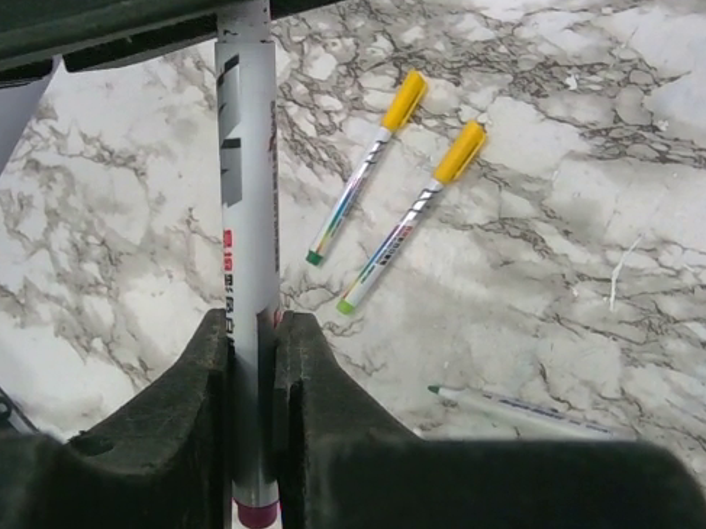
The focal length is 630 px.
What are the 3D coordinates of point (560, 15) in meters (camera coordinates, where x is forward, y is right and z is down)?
(0.386, 0.124, -0.150)

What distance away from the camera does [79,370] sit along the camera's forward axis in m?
0.485

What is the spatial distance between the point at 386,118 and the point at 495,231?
0.339 ft

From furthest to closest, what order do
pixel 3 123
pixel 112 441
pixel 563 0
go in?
pixel 3 123 > pixel 563 0 > pixel 112 441

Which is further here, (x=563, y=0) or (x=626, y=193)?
(x=563, y=0)

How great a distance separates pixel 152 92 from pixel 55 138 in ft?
0.392

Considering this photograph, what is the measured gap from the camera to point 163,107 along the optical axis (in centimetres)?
51.1

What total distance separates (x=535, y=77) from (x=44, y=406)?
441mm

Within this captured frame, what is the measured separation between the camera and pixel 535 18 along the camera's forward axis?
39.1 cm

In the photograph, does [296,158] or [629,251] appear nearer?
[629,251]

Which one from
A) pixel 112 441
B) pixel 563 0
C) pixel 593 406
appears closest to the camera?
pixel 112 441

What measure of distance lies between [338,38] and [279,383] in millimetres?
396

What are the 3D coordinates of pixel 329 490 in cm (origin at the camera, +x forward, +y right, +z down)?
(3.3, -0.1, 1.2)

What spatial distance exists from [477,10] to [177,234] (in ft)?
0.869

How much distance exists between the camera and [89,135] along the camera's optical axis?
544 millimetres

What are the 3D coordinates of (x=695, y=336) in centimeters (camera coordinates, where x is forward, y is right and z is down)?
(32.2, 16.5, 3.5)

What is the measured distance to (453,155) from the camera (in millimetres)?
384

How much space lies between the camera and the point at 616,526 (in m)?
0.033

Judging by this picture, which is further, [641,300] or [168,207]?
[168,207]

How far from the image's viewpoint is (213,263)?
0.453m

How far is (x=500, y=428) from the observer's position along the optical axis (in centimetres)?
34.8

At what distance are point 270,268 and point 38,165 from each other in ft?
1.779

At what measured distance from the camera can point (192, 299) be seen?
454 millimetres
